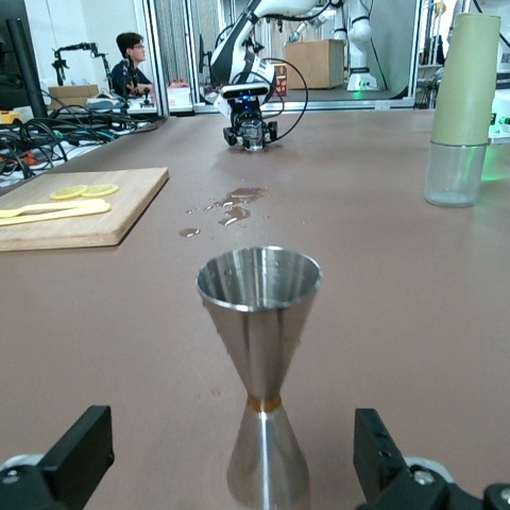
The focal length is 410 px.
> From this vantage point, how far off is the jigger at x=259, y=383, in cm?
Estimated at 16.6 centimetres.
> Is the robot's tool lined up with the jigger at x=259, y=383, allowing 4 centimetres of error?
yes
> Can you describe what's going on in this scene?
A shiny metal jigger stands on a brown table between two black gripper fingers, with a cutting board of yellow slices and utensils to the left and a clear cup with a green upper part to the right. There is a small spill on the table, and a white robot arm reaches down behind it. In the background, a person with dark hair and glasses sits near a tangle of cables and other equipment.
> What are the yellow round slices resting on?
They are resting on the wooden board on the left side of the table.
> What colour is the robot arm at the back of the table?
White, with black parts
